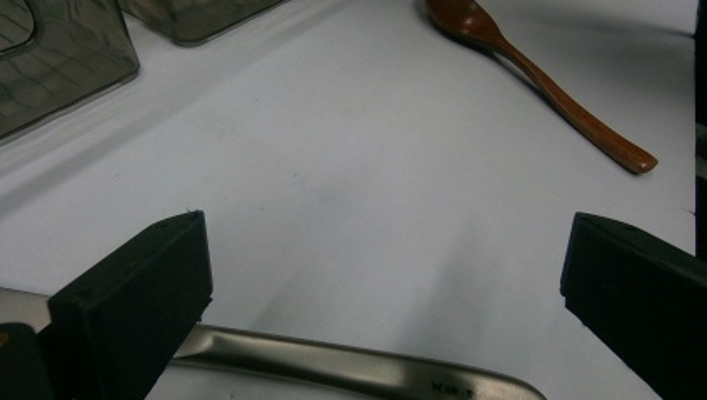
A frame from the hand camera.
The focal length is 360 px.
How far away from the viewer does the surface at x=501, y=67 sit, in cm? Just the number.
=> 23.2
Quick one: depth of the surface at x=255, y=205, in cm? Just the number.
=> 14.3
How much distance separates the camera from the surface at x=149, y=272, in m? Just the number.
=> 0.063
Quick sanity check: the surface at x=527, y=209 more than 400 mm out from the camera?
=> No
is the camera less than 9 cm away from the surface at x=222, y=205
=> No
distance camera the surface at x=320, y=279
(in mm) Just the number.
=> 129
